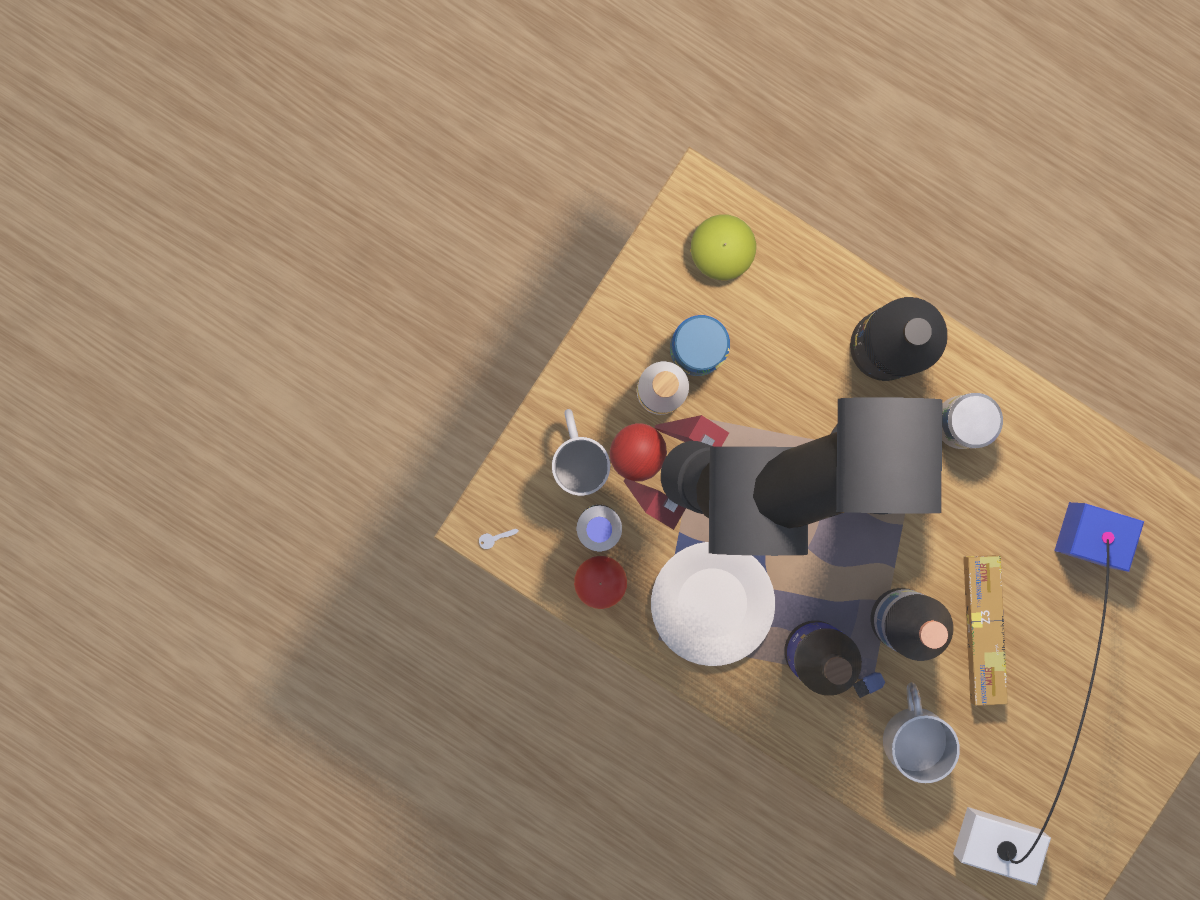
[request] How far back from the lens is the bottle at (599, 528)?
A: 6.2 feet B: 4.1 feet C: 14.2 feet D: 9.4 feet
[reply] D
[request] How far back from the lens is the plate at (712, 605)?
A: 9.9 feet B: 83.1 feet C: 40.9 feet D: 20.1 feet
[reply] A
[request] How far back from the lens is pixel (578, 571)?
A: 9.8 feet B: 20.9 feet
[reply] A
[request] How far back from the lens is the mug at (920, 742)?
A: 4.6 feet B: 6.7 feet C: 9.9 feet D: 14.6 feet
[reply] C
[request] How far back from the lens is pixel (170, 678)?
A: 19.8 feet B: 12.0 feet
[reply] B
